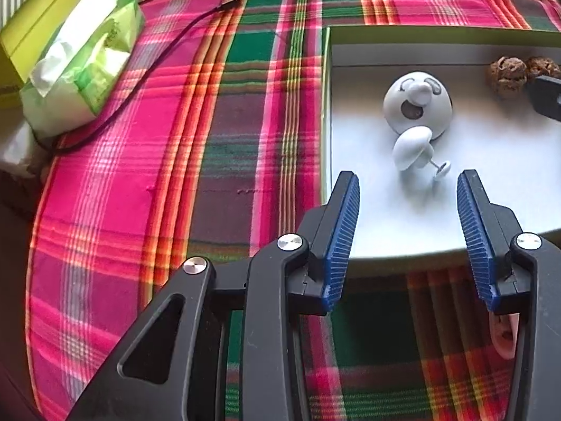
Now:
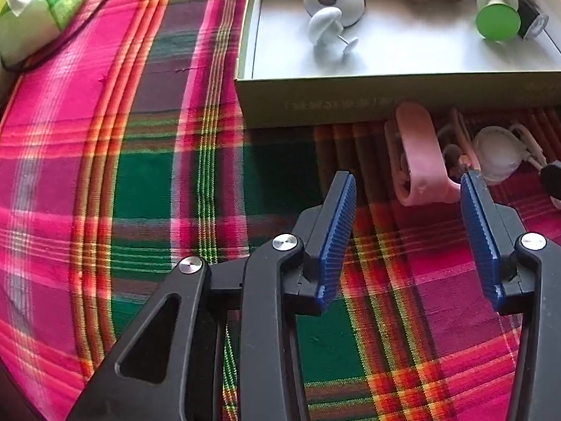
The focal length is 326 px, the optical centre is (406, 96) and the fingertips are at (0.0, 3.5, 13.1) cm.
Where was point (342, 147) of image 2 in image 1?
[438, 296]
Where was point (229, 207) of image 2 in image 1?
[319, 360]
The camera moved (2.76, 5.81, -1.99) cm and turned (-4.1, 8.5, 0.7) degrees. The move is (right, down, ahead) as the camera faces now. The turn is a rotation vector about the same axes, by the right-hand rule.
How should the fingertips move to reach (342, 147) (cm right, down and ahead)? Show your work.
Same point in image 1: (438, 296)
Lens distortion: too large to triangulate
Depth by eye ~ 15.9 cm
Right of the camera = (x - centre x) * depth / focal length = (342 - 406) * 15.9 / 326 = -3.1 cm
Down from the camera = (y - centre y) * depth / focal length = (147 - 96) * 15.9 / 326 = 2.5 cm
From the fingertips = (right, down, depth) - fingertips = (-3.1, 2.5, 15.9) - (0.0, 3.5, 13.1) = (-3.1, -1.0, 2.8) cm
Is that point where the fingertips would close? no
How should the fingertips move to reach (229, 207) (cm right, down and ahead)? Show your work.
Same point in image 1: (319, 360)
Lens distortion: too large to triangulate
Depth by eye ~ 12.6 cm
Right of the camera ~ -8.0 cm
Down from the camera ~ 5.0 cm
From the fingertips = (right, down, depth) - fingertips = (-8.0, 5.0, 12.6) - (0.0, 3.5, 13.1) = (-8.0, 1.5, -0.5) cm
Is that point where the fingertips would close? no
